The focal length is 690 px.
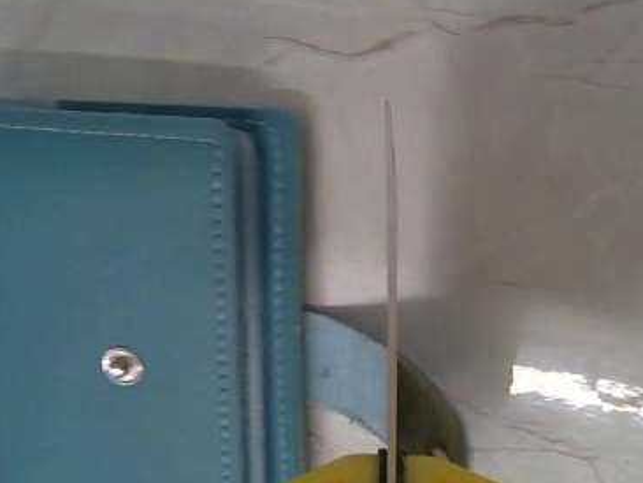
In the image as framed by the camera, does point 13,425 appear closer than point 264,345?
No

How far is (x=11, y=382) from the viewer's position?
0.163 meters

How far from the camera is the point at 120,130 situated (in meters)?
0.133

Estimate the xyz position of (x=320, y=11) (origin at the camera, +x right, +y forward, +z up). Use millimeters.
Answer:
(0, 129, 43)

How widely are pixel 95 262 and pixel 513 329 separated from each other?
0.085 meters

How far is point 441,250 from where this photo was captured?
0.434 feet

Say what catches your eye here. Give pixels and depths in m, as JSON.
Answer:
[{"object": "wallet", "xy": [109, 355], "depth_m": 0.149}]

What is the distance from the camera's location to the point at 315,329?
14.3 centimetres

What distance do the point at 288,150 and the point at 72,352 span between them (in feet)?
0.216

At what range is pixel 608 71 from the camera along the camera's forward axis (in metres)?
0.113

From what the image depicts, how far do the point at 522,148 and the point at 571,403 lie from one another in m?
0.050

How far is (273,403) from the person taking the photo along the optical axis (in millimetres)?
144

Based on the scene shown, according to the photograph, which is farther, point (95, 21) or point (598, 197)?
point (95, 21)

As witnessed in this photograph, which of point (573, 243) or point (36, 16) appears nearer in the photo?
point (573, 243)

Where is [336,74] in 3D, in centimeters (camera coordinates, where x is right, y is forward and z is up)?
(0.3, 13.1, 3.2)

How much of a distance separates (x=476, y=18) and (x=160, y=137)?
61mm

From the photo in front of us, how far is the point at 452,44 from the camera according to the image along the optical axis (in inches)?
4.79

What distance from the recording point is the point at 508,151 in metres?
0.123
